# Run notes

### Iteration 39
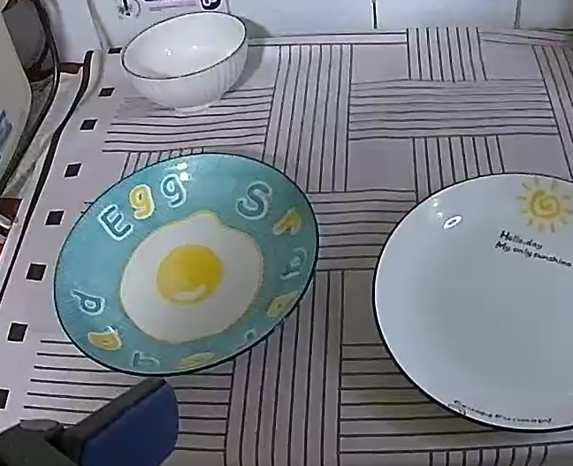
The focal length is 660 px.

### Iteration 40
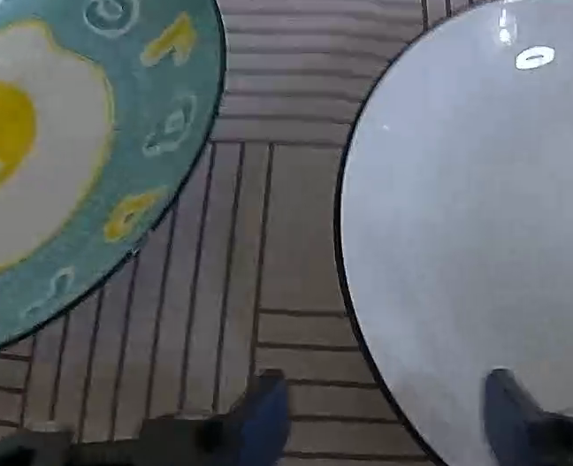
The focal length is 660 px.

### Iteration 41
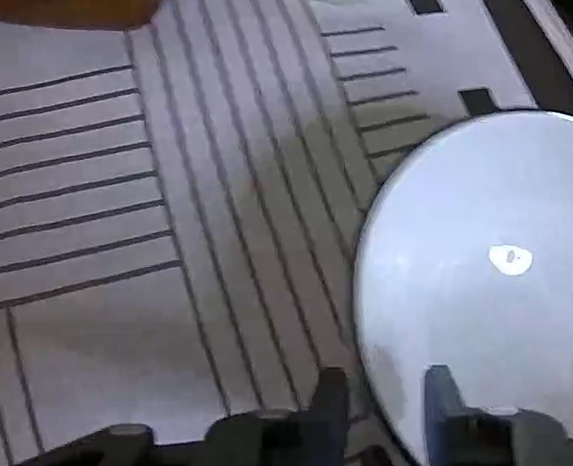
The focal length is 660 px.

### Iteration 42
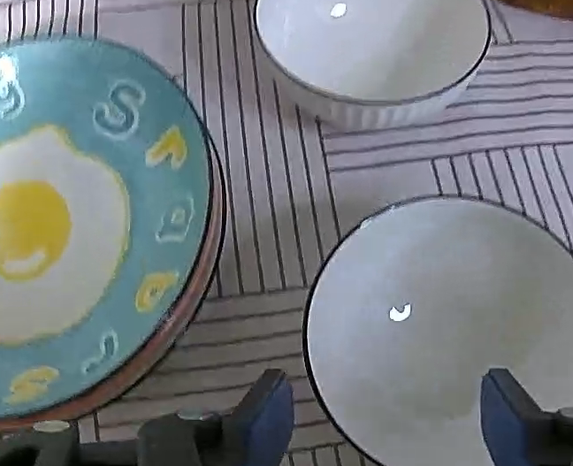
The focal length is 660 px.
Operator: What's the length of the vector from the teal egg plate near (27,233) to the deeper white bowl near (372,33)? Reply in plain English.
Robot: That's roughly 0.215m.
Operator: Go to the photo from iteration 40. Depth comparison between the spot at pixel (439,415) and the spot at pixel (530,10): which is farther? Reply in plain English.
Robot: The spot at pixel (530,10) lies farther out.
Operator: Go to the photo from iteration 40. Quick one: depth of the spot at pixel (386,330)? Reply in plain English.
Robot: It's about 0.180m away.
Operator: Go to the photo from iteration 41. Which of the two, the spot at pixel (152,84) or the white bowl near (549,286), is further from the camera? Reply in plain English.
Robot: The spot at pixel (152,84) is more distant.
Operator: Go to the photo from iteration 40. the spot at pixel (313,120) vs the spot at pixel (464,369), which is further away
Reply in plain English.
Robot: The spot at pixel (313,120) is the farther one.
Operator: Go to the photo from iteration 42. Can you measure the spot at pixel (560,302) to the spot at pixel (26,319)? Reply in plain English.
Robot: Roughly 0.238m.
